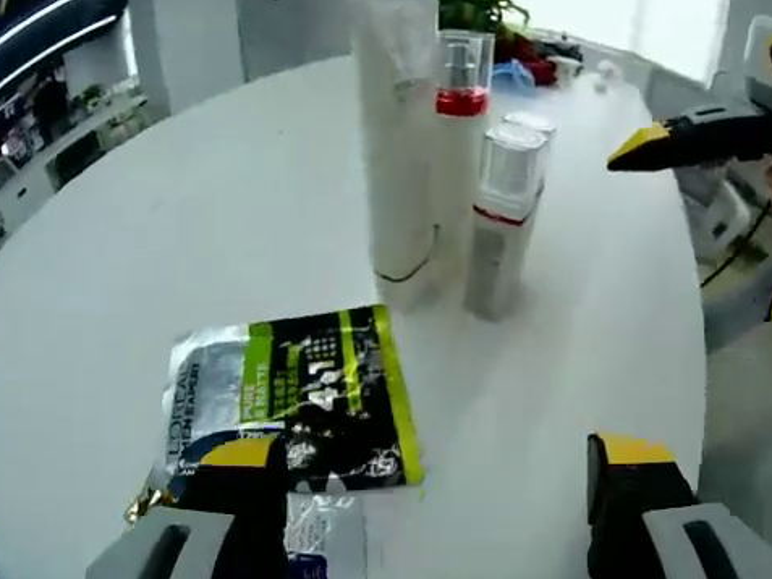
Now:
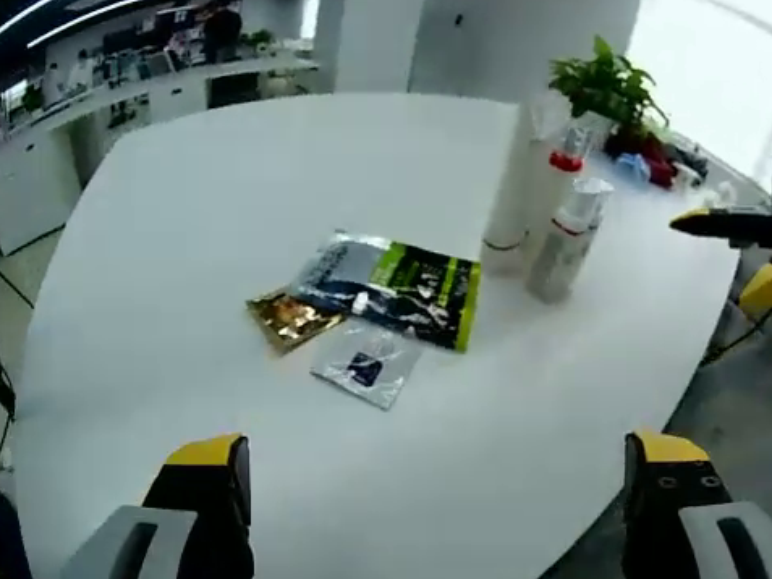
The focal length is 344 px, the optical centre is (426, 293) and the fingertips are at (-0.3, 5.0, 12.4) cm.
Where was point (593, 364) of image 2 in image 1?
[596, 391]
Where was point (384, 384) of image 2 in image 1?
out of view
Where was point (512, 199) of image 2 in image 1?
[397, 193]
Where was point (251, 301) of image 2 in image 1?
[129, 512]
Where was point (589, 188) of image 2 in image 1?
[520, 138]
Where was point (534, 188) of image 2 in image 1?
[427, 160]
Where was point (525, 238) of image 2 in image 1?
[436, 238]
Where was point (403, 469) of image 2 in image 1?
out of view
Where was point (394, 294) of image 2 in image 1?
[282, 427]
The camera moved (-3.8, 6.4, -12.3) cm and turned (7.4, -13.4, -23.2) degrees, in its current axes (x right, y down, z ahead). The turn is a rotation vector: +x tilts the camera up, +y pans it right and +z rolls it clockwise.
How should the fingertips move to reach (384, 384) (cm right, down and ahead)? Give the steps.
Match in image 1: out of view, so can't triangulate
Depth ≈ 23.3 cm
Right of the camera = (x - centre x) · depth / focal length = (384 - 426) · 23.3 / 344 = -2.8 cm
Down from the camera = (y - centre y) · depth / focal length = (384 - 293) · 23.3 / 344 = 6.2 cm
Offset = (right, down, depth) - fingertips = (-2.8, 6.2, 23.3) - (-0.3, 5.0, 12.4) = (-2.5, 1.2, 10.9) cm
Between the fingers? no
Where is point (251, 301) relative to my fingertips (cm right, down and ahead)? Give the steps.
Match in image 1: (129, 512)
Lens distortion: too large to triangulate
Depth ≈ 26.5 cm
Right of the camera ≈ -14.9 cm
Down from the camera ≈ 0.7 cm
Offset = (right, down, depth) - fingertips = (-14.9, 0.7, 26.5) - (-0.3, 5.0, 12.4) = (-14.6, -4.3, 14.1) cm
Between the fingers? no
